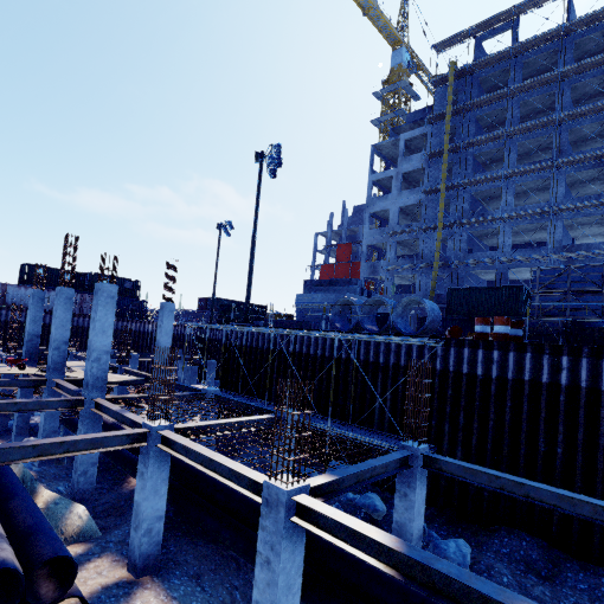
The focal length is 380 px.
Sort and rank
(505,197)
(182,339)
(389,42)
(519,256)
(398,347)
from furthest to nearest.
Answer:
(389,42)
(182,339)
(505,197)
(519,256)
(398,347)

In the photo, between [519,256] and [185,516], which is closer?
[185,516]

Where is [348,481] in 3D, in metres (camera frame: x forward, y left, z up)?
(8.09, -1.03, -3.96)

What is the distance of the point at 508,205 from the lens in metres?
36.2

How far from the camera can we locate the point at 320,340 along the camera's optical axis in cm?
1858

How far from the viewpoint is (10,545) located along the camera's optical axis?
307 inches

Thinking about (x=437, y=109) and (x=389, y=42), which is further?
(x=389, y=42)

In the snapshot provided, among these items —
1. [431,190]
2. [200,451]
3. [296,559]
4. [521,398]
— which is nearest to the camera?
[296,559]

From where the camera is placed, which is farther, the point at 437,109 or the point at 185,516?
the point at 437,109

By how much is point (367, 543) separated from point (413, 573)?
755mm

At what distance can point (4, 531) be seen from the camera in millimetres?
8819

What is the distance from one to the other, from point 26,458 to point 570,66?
146 ft

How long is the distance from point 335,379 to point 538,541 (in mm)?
9333

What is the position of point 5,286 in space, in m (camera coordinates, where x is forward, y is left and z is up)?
(37.27, 29.06, 1.43)

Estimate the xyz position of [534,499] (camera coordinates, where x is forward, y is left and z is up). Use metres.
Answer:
(8.26, -5.22, -4.45)

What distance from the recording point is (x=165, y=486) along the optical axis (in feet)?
32.7

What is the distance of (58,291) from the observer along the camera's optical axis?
17098 mm

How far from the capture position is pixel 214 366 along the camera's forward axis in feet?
113

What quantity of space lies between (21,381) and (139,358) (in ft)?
62.3

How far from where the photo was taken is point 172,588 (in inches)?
362

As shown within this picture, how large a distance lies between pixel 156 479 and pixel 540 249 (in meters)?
34.1

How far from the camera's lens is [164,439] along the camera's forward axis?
982cm

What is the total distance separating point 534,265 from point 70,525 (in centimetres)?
3729
